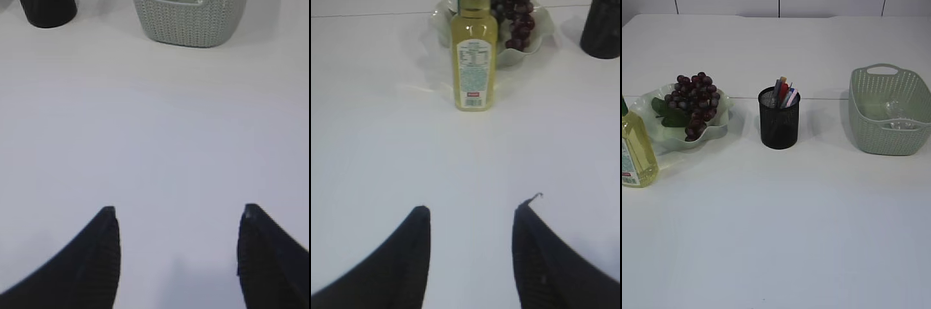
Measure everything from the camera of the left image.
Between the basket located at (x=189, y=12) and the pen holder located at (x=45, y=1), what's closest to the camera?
basket
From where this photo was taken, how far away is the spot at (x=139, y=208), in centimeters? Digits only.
36.9
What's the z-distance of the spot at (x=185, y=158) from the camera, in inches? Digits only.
15.7
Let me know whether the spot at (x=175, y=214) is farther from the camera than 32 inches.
No
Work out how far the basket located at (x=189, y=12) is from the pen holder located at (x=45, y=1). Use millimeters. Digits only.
221
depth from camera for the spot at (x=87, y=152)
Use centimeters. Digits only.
41.5
